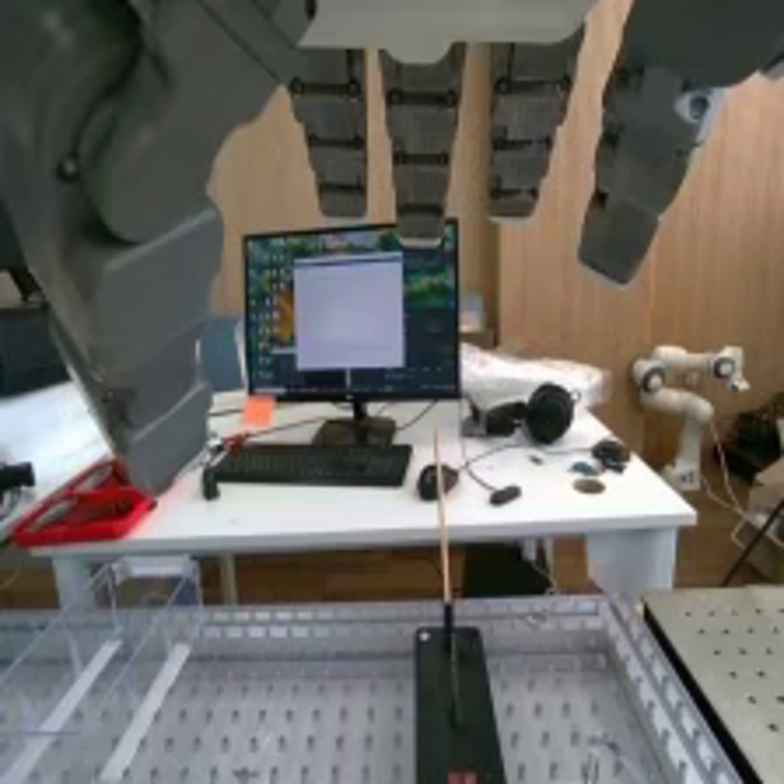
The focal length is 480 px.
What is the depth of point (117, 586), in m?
0.54
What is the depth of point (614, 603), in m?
0.54
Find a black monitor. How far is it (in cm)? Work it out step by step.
Pixel: (358, 316)
Edges: (246, 330), (456, 330)
Span in pixels = 456 − 246 = 210 px
True span ≈ 53.6 cm
Distance from the camera = focal length × true span ÷ span in pixels = 480 × 53.6 ÷ 210 = 122.5 cm
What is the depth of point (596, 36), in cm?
248.8
